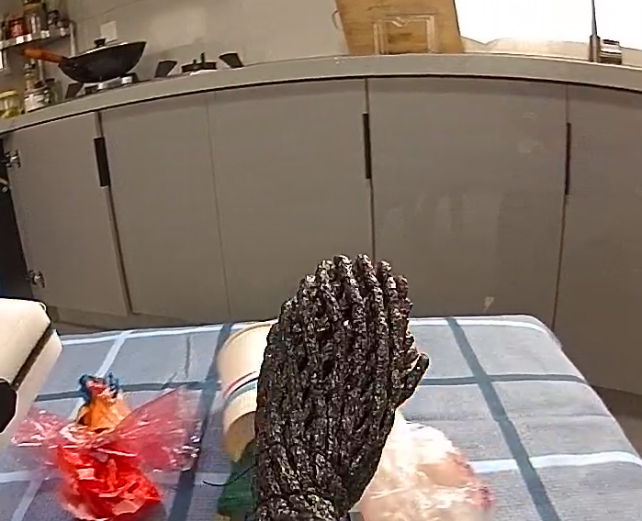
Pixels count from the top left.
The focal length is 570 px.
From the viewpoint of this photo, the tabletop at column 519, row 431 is 35 centimeters away.
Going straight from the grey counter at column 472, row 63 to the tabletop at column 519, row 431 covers 92 centimeters.
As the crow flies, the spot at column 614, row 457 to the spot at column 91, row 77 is 190 centimeters.
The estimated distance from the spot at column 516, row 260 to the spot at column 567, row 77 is 41 centimeters.
